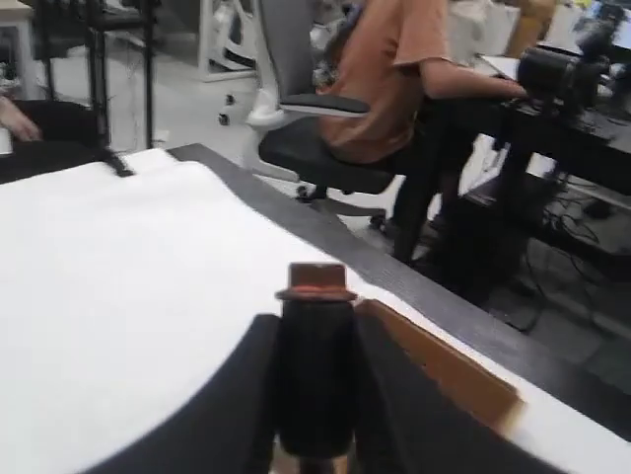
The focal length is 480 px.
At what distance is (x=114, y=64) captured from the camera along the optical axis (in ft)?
10.301

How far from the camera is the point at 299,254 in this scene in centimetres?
54.4

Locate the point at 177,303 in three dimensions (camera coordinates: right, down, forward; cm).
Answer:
(-12.8, 8.2, 45.1)

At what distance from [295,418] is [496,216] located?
58.74 inches

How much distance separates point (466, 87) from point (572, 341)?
0.911 m

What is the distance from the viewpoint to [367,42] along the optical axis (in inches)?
49.98

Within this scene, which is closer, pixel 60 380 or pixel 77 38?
pixel 60 380

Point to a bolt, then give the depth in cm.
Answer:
(315,279), 11.6 cm

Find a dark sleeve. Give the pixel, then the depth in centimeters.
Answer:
[315,396], 10.3 centimeters

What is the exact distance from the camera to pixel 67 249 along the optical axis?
49.6 centimetres

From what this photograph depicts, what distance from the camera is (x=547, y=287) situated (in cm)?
176.6

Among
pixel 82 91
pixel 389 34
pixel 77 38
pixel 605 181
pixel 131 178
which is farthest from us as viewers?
pixel 82 91

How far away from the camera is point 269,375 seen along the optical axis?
0.307 feet

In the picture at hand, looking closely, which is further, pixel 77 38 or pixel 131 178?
pixel 77 38

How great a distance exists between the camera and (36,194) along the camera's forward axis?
0.577m

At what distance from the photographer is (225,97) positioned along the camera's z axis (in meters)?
3.095

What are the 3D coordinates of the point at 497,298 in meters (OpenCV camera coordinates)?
(0.626, 0.288, 1.678)

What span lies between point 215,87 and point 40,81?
4.345 ft

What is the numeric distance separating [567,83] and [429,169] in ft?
1.812
